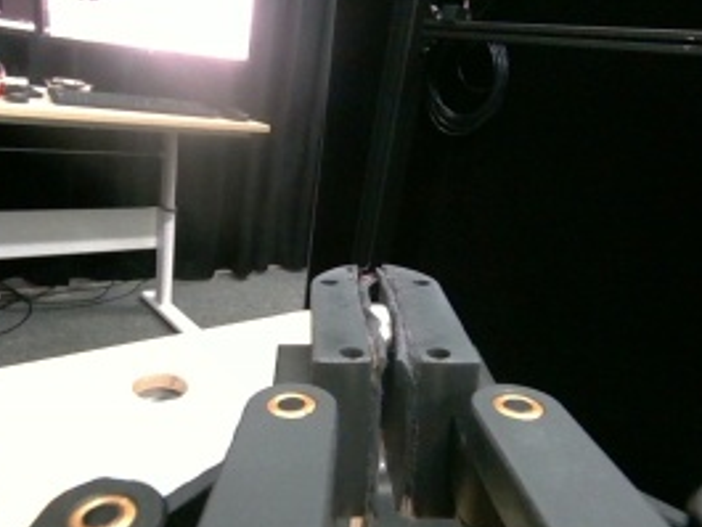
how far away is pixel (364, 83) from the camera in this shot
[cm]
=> Approximately 147.4 centimeters.
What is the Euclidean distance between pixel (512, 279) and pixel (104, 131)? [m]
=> About 1.407 meters.
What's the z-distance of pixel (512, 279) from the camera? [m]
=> Around 1.426 meters.
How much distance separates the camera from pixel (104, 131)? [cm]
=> The camera is 191.2 centimeters from pixel (104, 131).
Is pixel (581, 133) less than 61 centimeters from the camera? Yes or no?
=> No.
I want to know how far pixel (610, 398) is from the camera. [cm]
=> I'd estimate 124.1 centimeters.
